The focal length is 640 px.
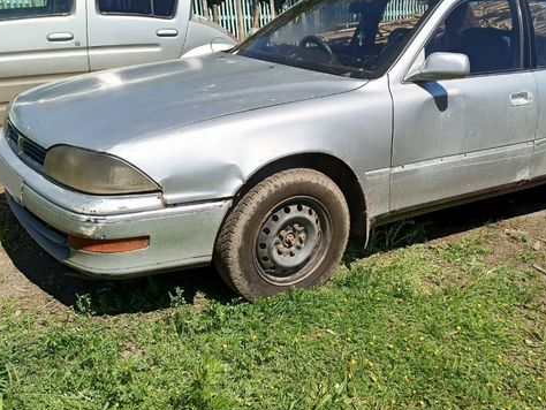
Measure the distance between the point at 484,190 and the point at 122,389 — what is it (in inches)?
98.9

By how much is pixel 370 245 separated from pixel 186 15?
3424 mm

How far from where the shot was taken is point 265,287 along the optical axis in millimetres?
3323

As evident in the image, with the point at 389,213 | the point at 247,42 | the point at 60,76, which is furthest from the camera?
the point at 60,76

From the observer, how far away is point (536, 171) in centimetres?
424

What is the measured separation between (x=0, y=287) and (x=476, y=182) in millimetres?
2808

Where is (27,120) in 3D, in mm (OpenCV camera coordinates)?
(-1281, -446, 3434)

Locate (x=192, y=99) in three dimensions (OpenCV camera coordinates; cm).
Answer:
(-41, -54, 329)

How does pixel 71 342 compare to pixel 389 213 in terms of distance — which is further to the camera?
pixel 389 213

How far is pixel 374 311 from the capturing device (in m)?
3.33

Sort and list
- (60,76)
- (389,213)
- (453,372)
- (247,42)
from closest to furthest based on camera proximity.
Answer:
(453,372) → (389,213) → (247,42) → (60,76)

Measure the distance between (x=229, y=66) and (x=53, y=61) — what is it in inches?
94.2

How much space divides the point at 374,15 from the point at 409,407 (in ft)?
7.78

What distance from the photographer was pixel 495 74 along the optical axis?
3.88m

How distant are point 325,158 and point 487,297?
47.9 inches

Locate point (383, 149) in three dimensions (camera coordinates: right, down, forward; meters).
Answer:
(0.60, -0.30, 3.45)

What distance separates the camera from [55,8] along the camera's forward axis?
575cm

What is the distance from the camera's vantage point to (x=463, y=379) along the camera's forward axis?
2836 millimetres

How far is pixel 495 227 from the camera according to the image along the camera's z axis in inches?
178

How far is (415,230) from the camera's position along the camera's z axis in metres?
4.32

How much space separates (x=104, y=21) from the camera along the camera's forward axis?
231 inches

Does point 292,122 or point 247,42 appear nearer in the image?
point 292,122

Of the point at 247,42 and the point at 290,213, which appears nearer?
the point at 290,213
